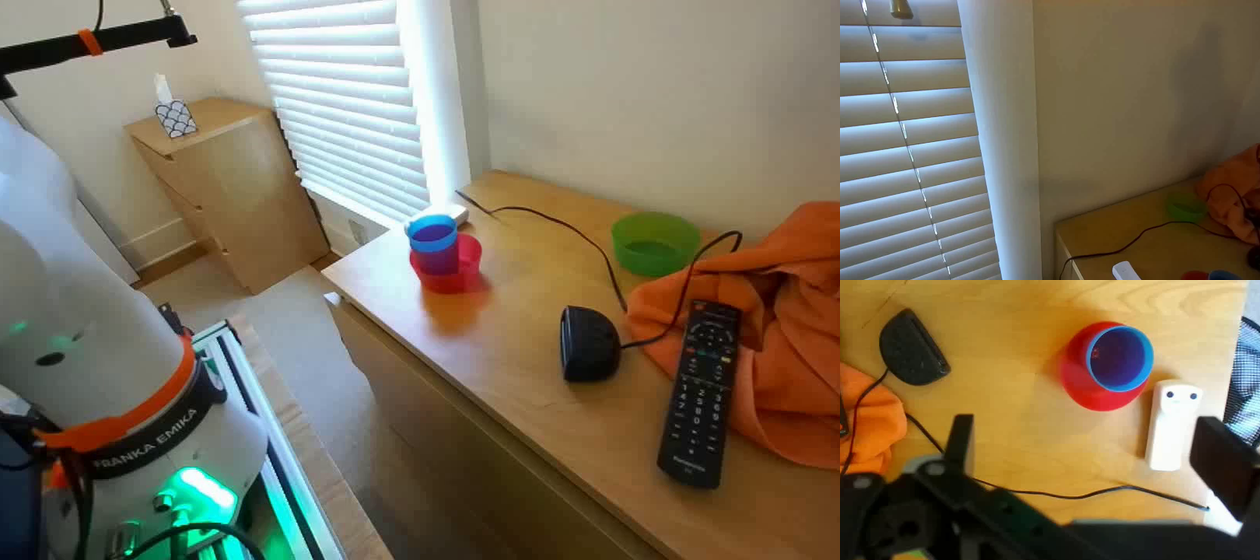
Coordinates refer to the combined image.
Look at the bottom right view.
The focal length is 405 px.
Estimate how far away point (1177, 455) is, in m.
0.590
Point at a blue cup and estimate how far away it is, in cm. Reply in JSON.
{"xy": [1120, 358], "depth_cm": 51.8}
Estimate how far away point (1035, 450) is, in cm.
59.6
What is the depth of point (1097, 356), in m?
0.547
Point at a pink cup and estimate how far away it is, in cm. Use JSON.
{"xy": [1082, 380], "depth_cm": 51.0}
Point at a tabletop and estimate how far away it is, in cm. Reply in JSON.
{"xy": [1004, 370], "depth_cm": 56.8}
